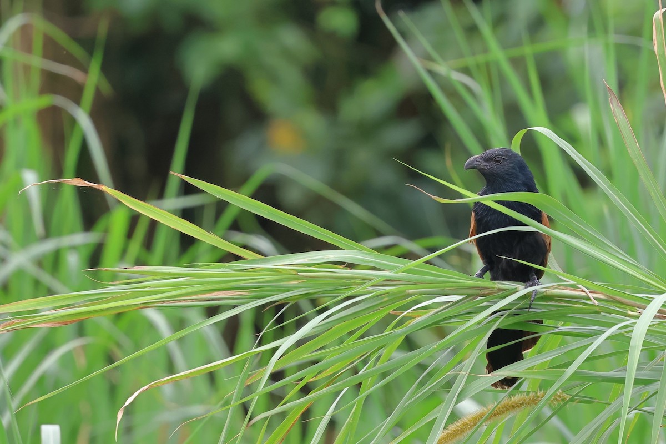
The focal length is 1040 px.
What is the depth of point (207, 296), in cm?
95.2
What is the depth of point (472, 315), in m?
1.00
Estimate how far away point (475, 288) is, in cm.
97.8
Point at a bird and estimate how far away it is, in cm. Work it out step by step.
Location: (508, 246)
Opposite edges: (504, 147), (512, 386)
Span in pixels = sqrt((512 - 504)^2 + (386 - 147)^2) = 239 px
Physical span ≈ 30.0 cm
Depth = focal length * physical span / span in pixels = 1040 * 30.0 / 239 = 130.5 cm
